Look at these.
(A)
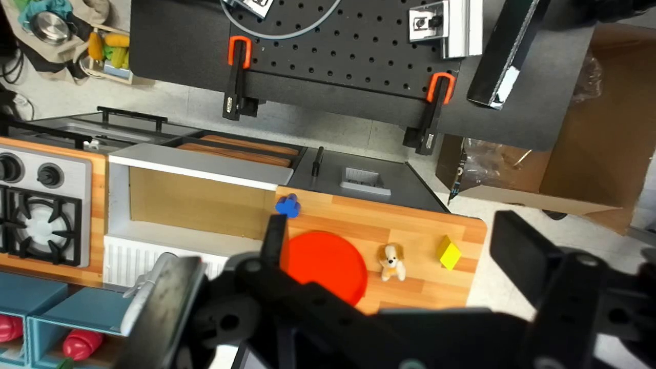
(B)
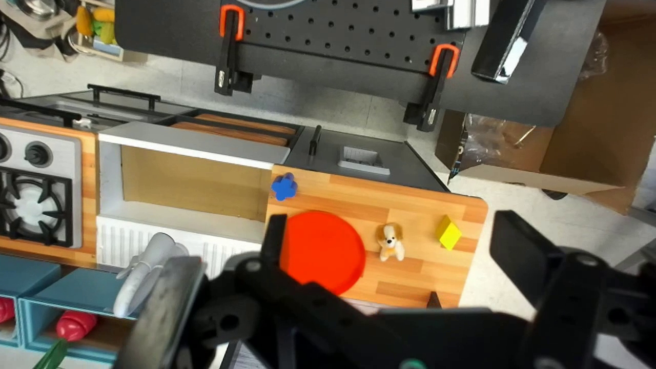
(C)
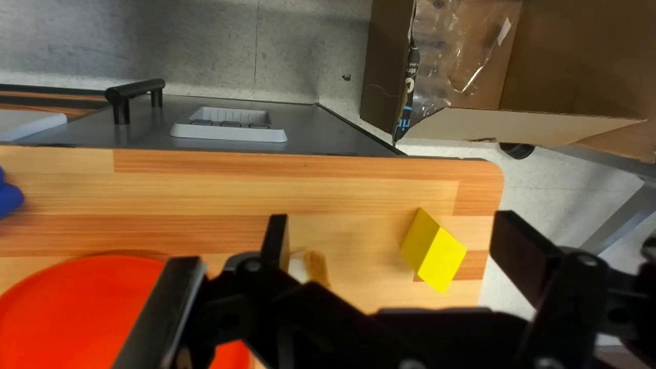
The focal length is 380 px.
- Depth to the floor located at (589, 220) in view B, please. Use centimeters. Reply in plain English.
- The camera is 128.2cm from the floor located at (589, 220) in view B.
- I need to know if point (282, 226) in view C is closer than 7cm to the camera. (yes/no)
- no
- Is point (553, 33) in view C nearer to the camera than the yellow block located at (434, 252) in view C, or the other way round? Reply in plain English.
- The yellow block located at (434, 252) in view C is closest.
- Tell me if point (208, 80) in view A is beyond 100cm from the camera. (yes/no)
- no
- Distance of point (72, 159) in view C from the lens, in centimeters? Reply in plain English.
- 24.1cm from the camera.
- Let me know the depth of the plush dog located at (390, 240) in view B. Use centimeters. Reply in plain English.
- It's roughly 66.9cm from the lens.
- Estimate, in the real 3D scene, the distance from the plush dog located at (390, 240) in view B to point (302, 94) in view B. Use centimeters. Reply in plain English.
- It's about 69.1cm.
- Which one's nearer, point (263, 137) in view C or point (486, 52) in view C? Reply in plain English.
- It's point (263, 137) in view C.
